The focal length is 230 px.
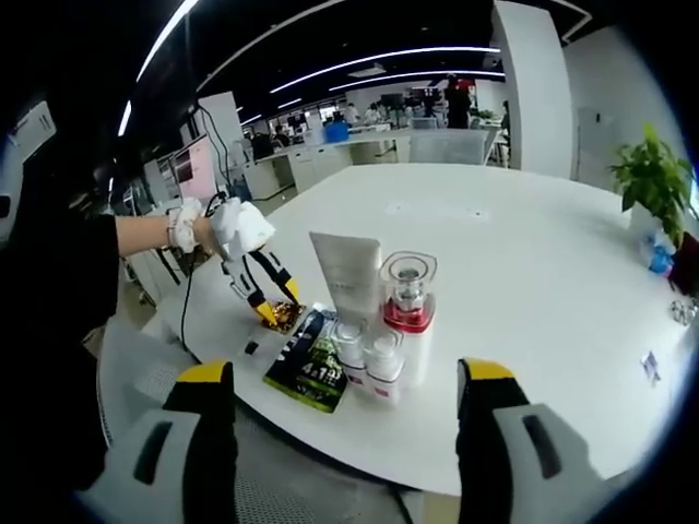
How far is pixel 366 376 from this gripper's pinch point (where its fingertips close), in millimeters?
73

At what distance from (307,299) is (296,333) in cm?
7.6

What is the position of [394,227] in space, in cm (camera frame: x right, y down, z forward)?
(11.7, -8.0, 53.9)

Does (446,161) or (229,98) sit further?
(229,98)

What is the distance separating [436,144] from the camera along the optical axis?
1.072 meters

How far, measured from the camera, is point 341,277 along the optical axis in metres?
0.180

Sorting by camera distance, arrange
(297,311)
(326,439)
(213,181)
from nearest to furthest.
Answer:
(326,439) → (297,311) → (213,181)

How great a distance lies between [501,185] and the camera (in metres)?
0.660

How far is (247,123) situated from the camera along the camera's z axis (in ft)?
15.542

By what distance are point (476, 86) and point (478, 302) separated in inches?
202.92

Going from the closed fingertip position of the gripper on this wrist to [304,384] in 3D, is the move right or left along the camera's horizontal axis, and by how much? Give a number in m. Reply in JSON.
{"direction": "left", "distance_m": 0.064}

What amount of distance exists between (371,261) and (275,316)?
0.267 metres

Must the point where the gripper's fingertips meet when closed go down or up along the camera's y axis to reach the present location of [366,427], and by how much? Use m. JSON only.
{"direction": "down", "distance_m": 0.125}

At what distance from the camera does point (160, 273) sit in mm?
1365

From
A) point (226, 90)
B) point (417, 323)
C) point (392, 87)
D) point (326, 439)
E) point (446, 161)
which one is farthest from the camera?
point (392, 87)

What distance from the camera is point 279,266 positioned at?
1.172ft

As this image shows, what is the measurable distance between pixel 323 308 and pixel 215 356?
0.207 metres

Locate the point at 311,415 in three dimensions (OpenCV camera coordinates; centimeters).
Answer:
(-4.0, 18.0, 22.2)

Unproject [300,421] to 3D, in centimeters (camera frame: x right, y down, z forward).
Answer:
(-5.3, 18.8, 21.6)

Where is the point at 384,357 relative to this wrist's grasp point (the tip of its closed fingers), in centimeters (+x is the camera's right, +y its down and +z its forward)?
(1.8, 1.6, 3.0)

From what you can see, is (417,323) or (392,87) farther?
(392,87)

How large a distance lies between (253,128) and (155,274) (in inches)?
197.98

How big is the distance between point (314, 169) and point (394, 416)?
2.996 metres

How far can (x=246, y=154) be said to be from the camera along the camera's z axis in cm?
335.6

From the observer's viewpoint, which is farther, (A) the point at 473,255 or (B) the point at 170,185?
(B) the point at 170,185

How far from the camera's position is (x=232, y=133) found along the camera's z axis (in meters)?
3.700

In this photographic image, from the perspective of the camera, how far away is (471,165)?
0.930m
